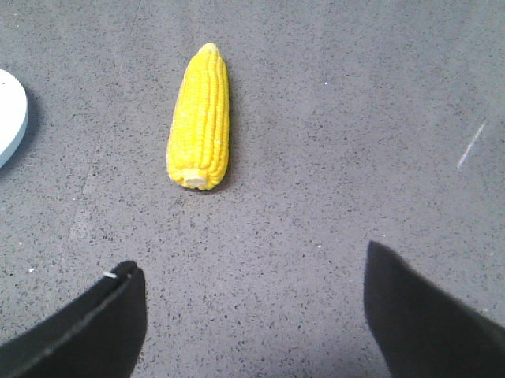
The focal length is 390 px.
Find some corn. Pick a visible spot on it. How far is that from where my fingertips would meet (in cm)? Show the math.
Where the fingertips would meet: at (259, 286), depth ≈ 11.7 cm
Corn: at (197, 150), depth ≈ 31.2 cm
Ahead = object depth - fingertip depth = 31.2 - 11.7 = 19.5 cm
Right of the fingertips ≈ -4.5 cm
Down from the fingertips ≈ -5.6 cm
Straight-line distance = √(ahead² + right² + down²) = √(19.5² + (-4.5)² + (-5.6)²) = 20.8 cm
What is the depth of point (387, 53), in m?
0.45
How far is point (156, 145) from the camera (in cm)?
37.0
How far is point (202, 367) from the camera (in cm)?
25.6
